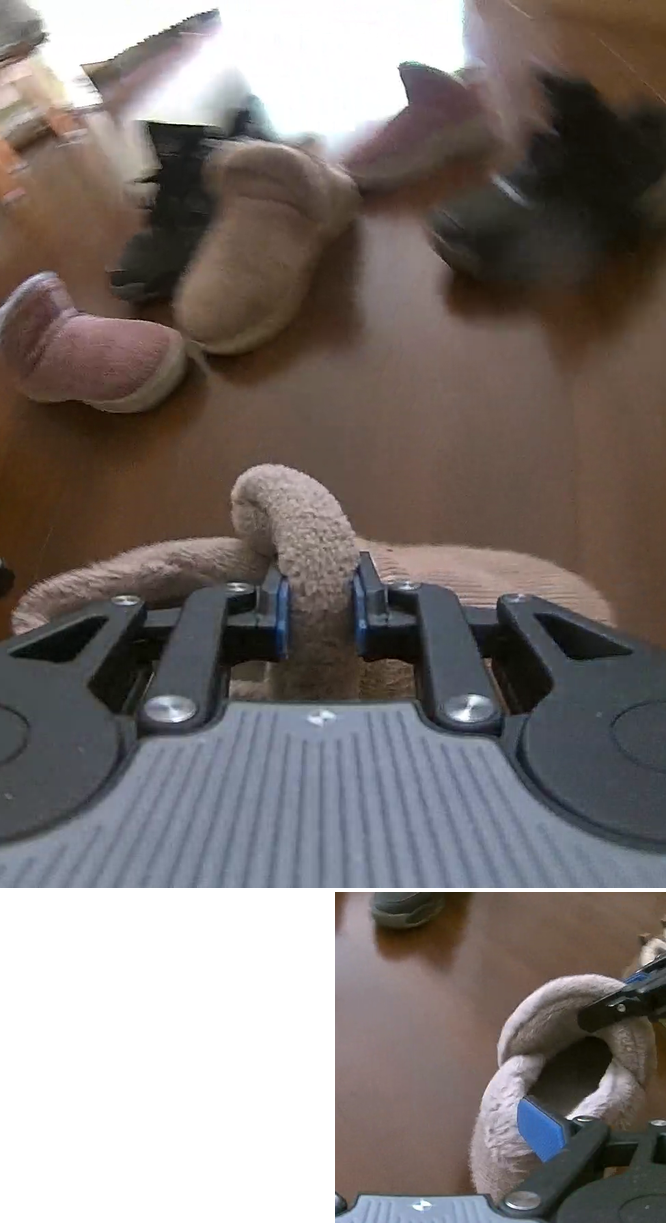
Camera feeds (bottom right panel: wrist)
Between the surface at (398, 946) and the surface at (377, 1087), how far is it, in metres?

about 0.228 m

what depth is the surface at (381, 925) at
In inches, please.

about 17.7 in

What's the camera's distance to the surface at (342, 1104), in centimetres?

about 32.2 cm

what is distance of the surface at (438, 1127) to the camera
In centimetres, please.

about 32.9 cm

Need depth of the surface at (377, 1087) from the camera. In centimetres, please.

about 33.9 cm

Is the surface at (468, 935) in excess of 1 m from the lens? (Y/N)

N

